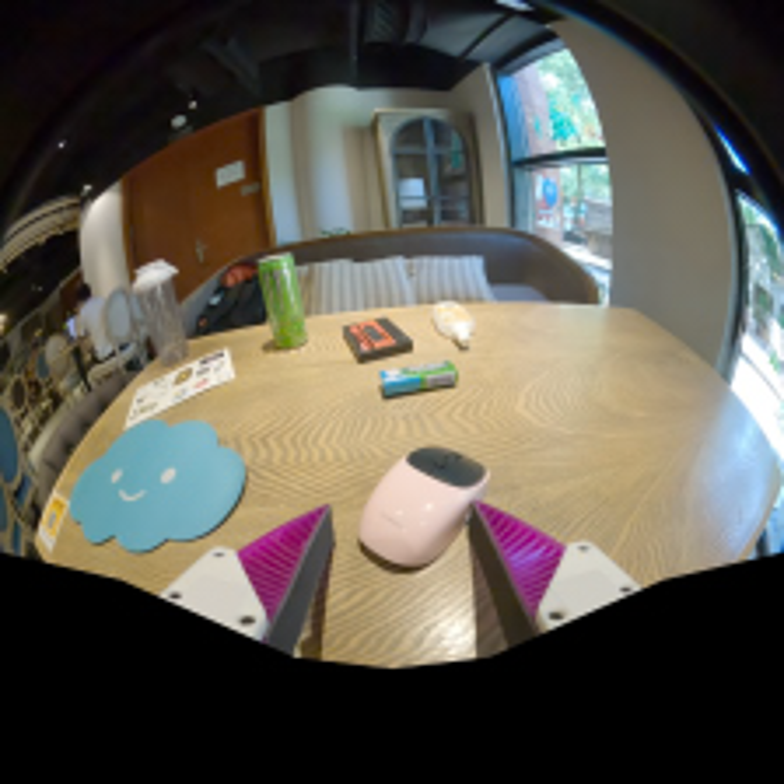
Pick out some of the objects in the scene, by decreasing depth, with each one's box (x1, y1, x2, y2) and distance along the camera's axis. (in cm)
- glass door cabinet: [374, 108, 483, 228], 197.9 cm
- striped cushion: [294, 266, 312, 315], 135.0 cm
- brown leather sofa: [182, 228, 598, 336], 133.1 cm
- black bag: [196, 273, 266, 336], 122.6 cm
- striped cushion: [410, 256, 494, 304], 121.2 cm
- striped cushion: [350, 256, 416, 308], 119.9 cm
- striped cushion: [312, 259, 368, 315], 118.1 cm
- white sticker sheet: [126, 350, 234, 427], 45.0 cm
- green can: [259, 252, 308, 350], 40.8 cm
- clear plastic cup: [133, 259, 189, 368], 40.6 cm
- green blue battery: [378, 360, 458, 396], 33.0 cm
- pink computer mouse: [360, 448, 490, 567], 16.8 cm

